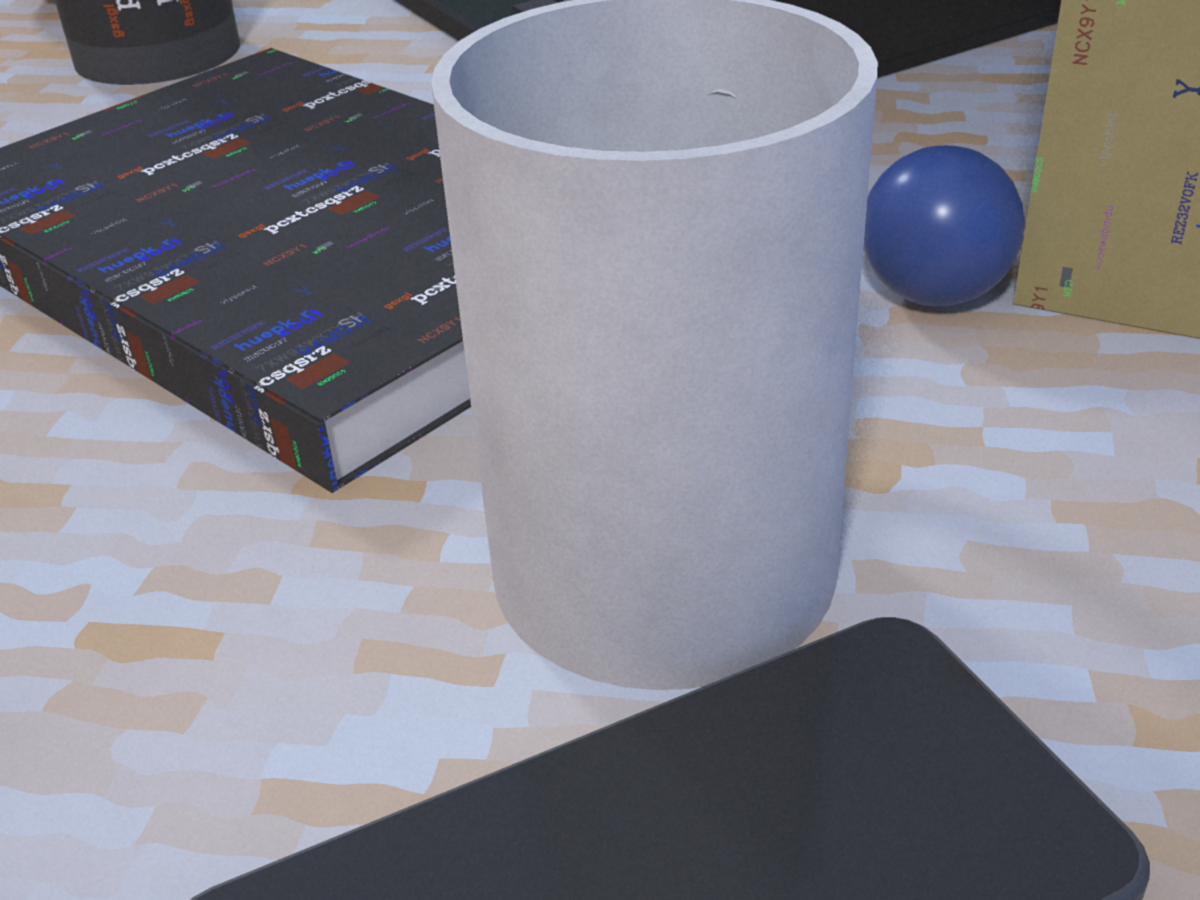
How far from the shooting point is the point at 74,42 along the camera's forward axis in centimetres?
53.3

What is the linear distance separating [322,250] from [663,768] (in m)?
0.19

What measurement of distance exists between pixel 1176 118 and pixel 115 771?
0.28 m

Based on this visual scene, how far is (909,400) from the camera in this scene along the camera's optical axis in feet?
1.11

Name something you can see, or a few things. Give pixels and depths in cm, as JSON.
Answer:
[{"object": "mug", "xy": [659, 321], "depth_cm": 21.5}]

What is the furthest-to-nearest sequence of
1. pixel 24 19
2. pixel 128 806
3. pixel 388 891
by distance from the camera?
pixel 24 19 → pixel 128 806 → pixel 388 891

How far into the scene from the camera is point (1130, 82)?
32.6cm

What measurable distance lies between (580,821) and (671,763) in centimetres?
2.0

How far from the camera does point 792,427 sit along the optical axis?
0.24m

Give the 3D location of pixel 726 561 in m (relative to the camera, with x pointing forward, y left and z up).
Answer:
(0.247, -0.023, -0.020)

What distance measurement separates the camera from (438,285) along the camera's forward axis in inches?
13.94

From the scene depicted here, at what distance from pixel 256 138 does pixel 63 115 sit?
0.402 ft

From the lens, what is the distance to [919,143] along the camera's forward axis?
1.504 feet

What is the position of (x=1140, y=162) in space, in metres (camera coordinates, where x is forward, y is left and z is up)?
(0.336, -0.134, 0.071)

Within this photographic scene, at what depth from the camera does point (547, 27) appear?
0.830 ft

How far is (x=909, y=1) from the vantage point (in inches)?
18.97

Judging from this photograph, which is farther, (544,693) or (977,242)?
(977,242)
